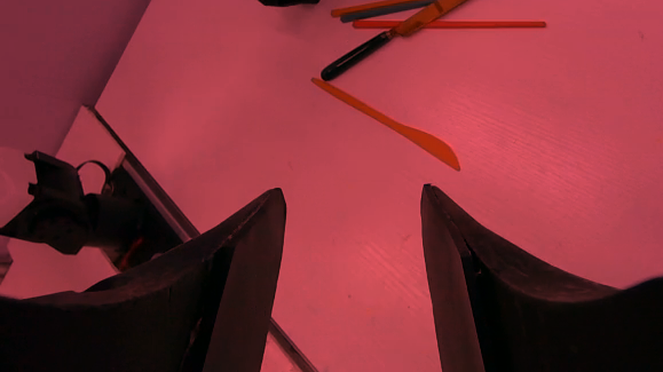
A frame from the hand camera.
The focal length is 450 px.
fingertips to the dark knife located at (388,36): 29.3cm.
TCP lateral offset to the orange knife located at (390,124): Right by 2.5cm.
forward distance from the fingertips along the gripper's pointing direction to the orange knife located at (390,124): 18.4cm.
